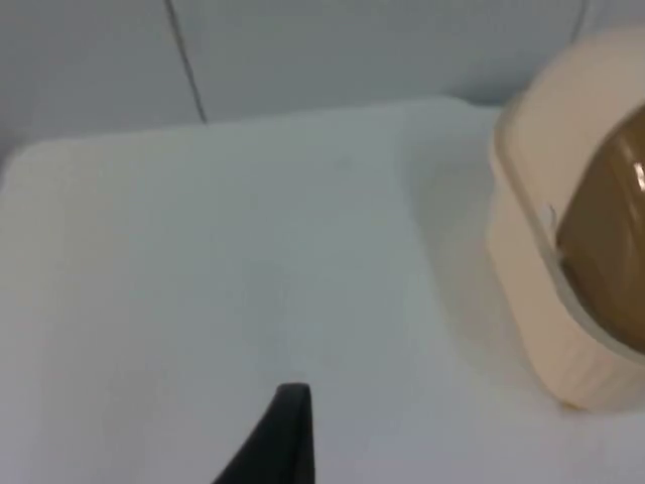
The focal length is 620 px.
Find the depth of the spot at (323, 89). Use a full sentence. From the lens, the spot at (323, 89) is about 26.2 inches away.
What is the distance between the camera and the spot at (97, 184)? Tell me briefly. The depth of the spot at (97, 184) is 25.3 inches.
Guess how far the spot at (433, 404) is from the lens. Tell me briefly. The spot at (433, 404) sits 18.9 inches from the camera.
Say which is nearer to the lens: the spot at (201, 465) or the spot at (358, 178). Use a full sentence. Comparing the spot at (201, 465) and the spot at (358, 178), the smaller distance from the camera belongs to the spot at (201, 465).
